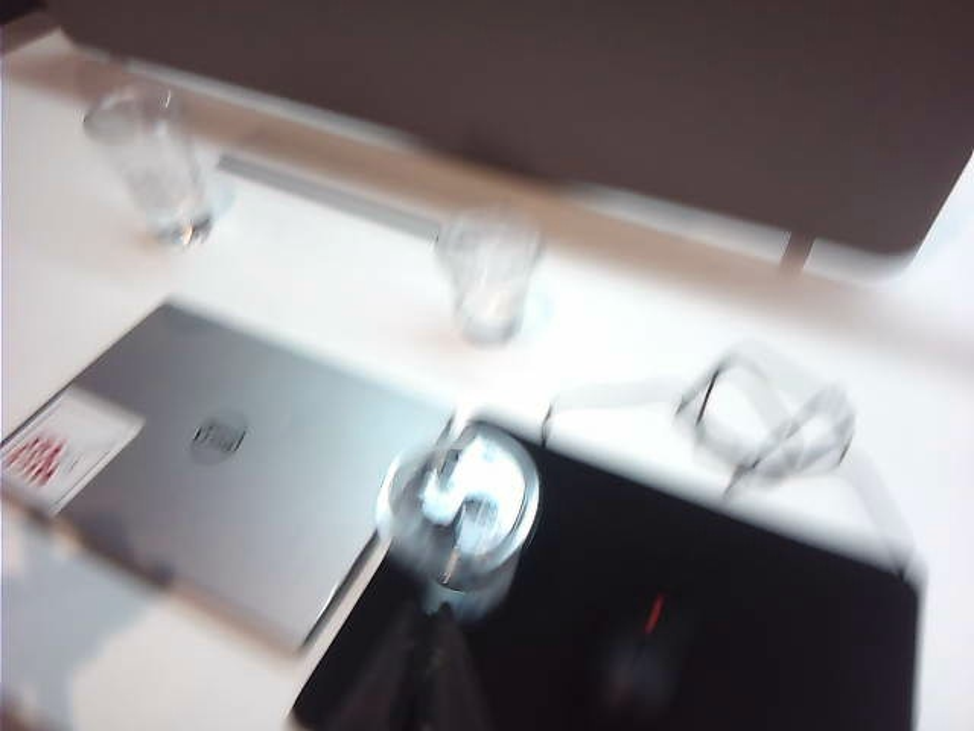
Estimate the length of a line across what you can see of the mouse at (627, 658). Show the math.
Physical size ≈ 5.3 cm
Edges: (598, 652), (681, 670)
Size in pixels = √((681 − 598)² + (670 − 652)²) = 85 px
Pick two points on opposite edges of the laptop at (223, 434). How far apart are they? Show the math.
Physical size ≈ 22.5 cm
Edges: (152, 577), (269, 345)
Size in pixels = √((269 − 152)² + (577 − 345)²) = 260 px
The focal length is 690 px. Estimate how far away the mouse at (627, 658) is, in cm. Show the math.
Distance = focal length × physical size ÷ size in pixels = 690 × 5.3 ÷ 85 = 43.0 cm
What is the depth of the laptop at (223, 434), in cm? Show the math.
Distance = focal length × physical size ÷ size in pixels = 690 × 22.5 ÷ 260 = 59.7 cm
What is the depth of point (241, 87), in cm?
96.3
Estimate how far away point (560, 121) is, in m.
0.746
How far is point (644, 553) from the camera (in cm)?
51.6
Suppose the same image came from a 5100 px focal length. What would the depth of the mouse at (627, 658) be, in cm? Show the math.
Distance = focal length × physical size ÷ size in pixels = 5100 × 5.3 ÷ 85 = 318.0 cm
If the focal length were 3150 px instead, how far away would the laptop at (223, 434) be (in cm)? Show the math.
Distance = focal length × physical size ÷ size in pixels = 3150 × 22.5 ÷ 260 = 272.6 cm
